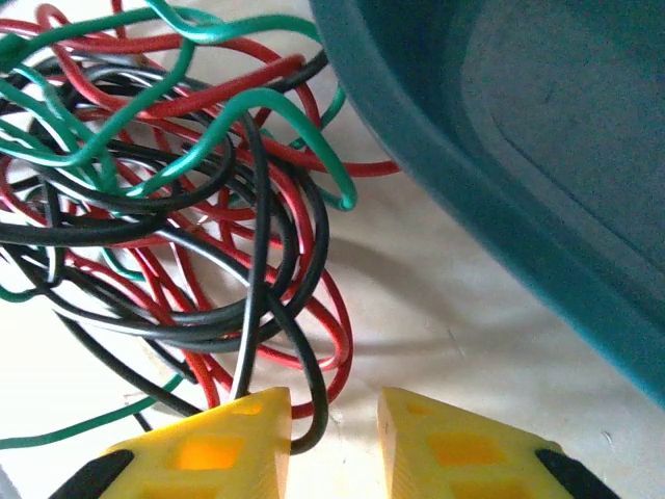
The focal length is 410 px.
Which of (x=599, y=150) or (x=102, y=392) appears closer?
(x=599, y=150)

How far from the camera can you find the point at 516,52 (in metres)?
0.10

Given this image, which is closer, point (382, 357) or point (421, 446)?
point (421, 446)

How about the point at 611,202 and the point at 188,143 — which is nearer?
the point at 611,202

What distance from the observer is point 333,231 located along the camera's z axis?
0.387 ft

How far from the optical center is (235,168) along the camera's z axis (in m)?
0.10

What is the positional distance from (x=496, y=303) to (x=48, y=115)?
12.2 cm

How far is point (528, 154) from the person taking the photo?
0.10 meters

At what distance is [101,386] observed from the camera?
0.14 meters

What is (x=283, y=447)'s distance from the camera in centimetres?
8.2

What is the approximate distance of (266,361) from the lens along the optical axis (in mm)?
124

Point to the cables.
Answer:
[177,187]

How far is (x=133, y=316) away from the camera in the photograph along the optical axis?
11.3cm

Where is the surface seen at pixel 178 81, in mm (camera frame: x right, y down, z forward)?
(-40, -45, 105)

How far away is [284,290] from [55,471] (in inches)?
5.22

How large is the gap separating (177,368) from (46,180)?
0.208 ft

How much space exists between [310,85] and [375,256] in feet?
0.18

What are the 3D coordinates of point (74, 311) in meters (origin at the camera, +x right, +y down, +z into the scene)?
(-0.070, 0.016, 0.110)
